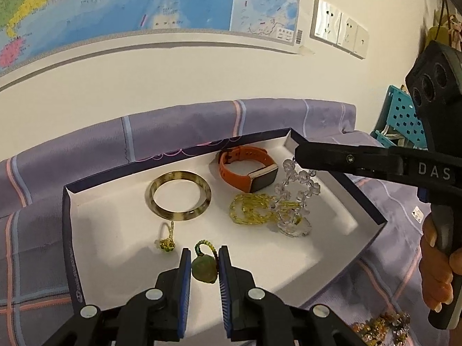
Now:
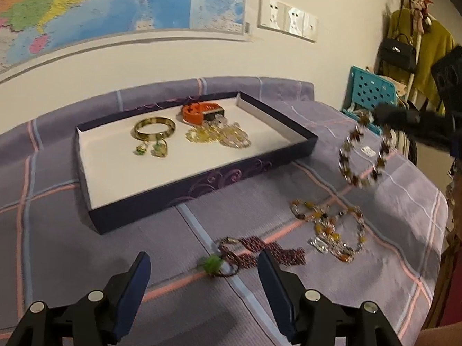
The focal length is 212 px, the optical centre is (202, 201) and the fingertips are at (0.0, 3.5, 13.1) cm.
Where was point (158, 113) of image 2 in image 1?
[184, 165]
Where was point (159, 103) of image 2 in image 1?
[186, 150]
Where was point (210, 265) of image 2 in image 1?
out of view
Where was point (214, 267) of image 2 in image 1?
out of view
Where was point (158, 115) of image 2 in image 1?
[184, 167]
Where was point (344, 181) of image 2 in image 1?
[399, 277]
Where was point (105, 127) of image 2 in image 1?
[107, 184]
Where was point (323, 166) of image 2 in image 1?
[382, 257]
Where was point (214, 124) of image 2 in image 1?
[266, 195]
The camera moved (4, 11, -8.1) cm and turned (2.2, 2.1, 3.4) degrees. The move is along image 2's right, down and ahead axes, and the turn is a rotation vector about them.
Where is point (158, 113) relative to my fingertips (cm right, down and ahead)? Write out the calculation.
Match in image 1: (184, 165)
Lens distortion: too large to triangulate
Depth ≈ 31.4 cm
Right of the camera ≈ -7.1 cm
Down from the camera ≈ -14.1 cm
Offset = (right, down, depth) - fingertips = (-7.1, -14.1, 31.4) - (0.0, 3.5, 13.1) = (-7.1, -17.6, 18.3) cm
Would the fingertips close on that exact spot? no
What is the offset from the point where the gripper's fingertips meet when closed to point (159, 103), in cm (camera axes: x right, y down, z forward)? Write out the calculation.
Match in image 1: (186, 150)
Lens distortion: too large to triangulate
Depth ≈ 30.7 cm
Right of the camera ≈ -6.9 cm
Down from the camera ≈ -15.6 cm
Offset = (right, down, depth) - fingertips = (-6.9, -15.6, 30.7) - (0.0, 3.5, 13.1) = (-6.9, -19.1, 17.6) cm
Would the fingertips close on that exact spot? no
